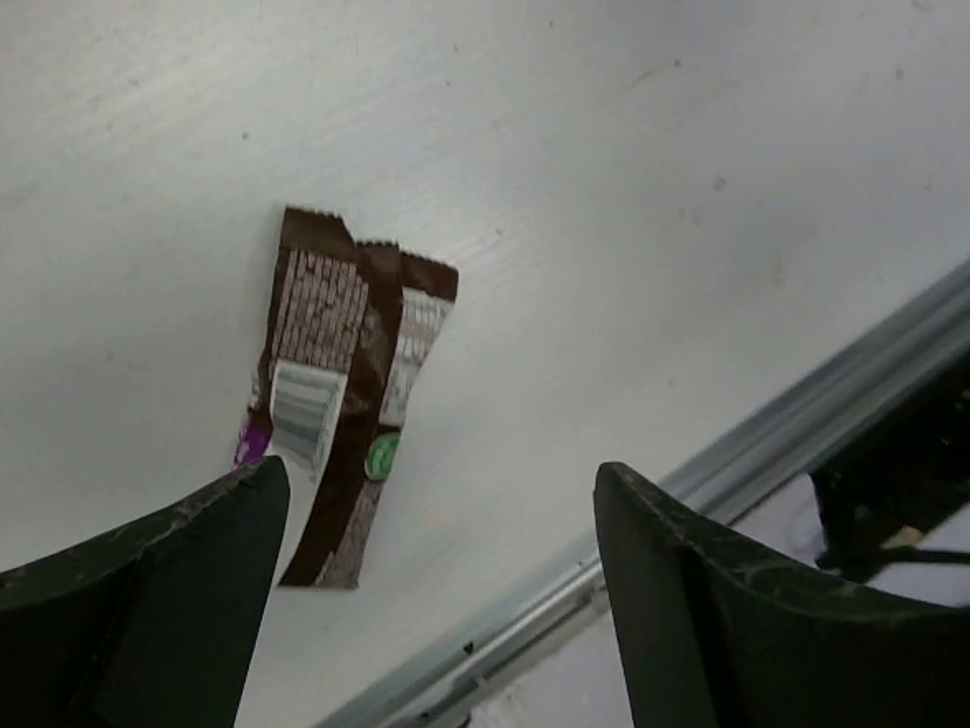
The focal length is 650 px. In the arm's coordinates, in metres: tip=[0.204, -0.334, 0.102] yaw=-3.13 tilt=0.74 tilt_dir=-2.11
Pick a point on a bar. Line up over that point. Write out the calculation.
Bar: pixel (342, 413)
Where the gripper would land: (364, 411)
Offset right in the image ~ -0.007 m
Offset up in the image ~ 0.000 m
Image right, in the arm's axes = (cos(yaw), sin(yaw)) = (cos(-3.13), sin(-3.13)) = (-1.000, -0.012)
Image up, in the arm's axes = (-sin(yaw), cos(yaw)) = (0.012, -1.000)
Move = offset right * image right + offset up * image up = -0.007 * (-1.000, -0.012) + 0.000 * (0.012, -1.000) = (0.007, 0.000) m
Goal = tip + move = (0.204, -0.334) + (0.007, 0.000) = (0.211, -0.334) m
Length of the move = sqrt(0.007**2 + 0.000**2) = 0.007 m
Lined up before moving (within 0.02 m)? 0.007 < 0.02, so yes
